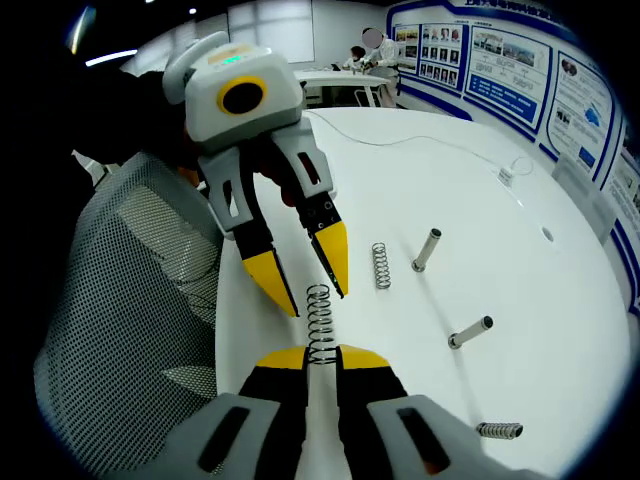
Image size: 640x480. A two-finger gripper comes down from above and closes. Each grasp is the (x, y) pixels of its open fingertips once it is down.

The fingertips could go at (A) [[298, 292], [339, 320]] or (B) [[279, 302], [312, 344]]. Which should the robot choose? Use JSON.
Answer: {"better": "A", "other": "misses"}

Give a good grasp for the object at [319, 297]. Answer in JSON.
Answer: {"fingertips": [[303, 296], [329, 319]]}

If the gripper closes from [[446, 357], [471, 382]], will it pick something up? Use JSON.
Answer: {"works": false, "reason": "misses"}

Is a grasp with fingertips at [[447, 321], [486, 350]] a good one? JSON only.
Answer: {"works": true}

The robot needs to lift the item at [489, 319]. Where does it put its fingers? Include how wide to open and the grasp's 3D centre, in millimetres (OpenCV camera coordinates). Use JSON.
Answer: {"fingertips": [[456, 321], [481, 345]], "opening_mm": 37, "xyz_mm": [129, 76, 144]}

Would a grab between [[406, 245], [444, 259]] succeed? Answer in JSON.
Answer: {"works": true}

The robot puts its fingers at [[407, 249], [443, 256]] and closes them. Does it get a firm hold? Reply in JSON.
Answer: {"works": true}

